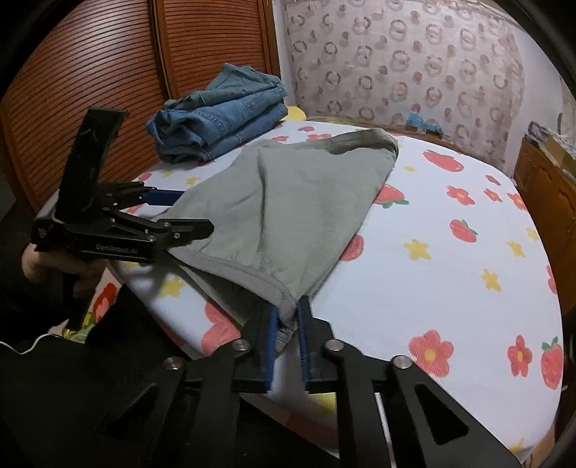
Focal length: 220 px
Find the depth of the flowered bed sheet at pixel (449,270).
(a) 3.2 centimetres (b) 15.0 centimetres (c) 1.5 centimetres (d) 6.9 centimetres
(b)
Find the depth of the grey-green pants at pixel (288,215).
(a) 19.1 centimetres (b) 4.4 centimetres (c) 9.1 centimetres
(a)
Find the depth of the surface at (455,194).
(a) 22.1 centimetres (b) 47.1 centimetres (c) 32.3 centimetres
(a)
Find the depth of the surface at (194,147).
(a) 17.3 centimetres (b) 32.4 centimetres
(b)
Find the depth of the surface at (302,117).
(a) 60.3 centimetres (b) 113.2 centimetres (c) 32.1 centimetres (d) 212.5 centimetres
(b)
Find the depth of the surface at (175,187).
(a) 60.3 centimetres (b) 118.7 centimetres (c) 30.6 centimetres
(c)
